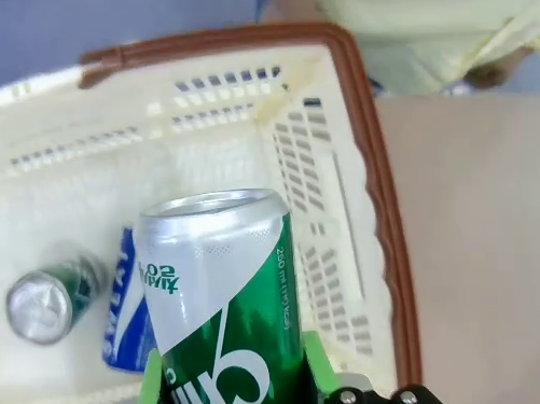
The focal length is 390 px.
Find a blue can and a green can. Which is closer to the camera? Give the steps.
Blue can: pixel (129, 337), depth ~ 34.1 cm
Green can: pixel (213, 251), depth ~ 10.5 cm
Depths: 10.5 < 34.1
Answer: green can
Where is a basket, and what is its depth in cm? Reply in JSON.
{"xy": [290, 125], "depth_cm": 31.5}
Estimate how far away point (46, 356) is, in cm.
37.4
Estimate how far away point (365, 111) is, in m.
0.20
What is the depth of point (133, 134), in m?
0.34
